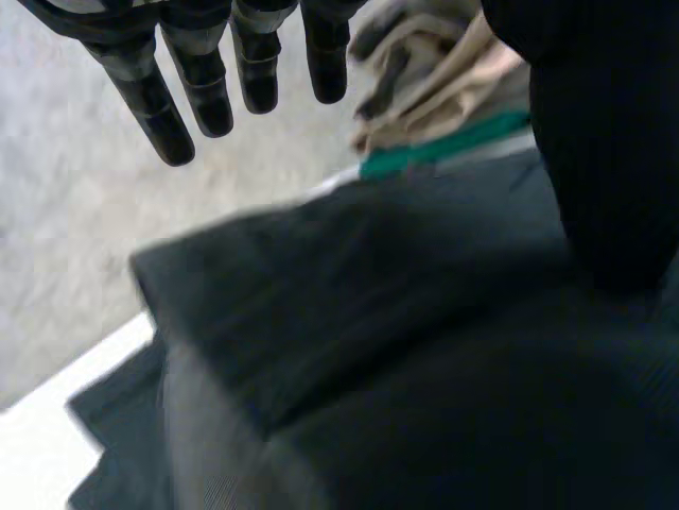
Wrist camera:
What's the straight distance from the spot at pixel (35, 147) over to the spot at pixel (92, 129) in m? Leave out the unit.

0.074

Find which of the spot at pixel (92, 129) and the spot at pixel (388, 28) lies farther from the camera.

spot at pixel (92, 129)

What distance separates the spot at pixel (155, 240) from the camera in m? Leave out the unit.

0.591

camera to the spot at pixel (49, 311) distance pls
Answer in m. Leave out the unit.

0.490

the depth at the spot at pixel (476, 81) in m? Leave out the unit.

0.391

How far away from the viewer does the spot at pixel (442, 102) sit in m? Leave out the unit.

0.418

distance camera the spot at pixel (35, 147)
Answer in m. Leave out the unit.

0.502

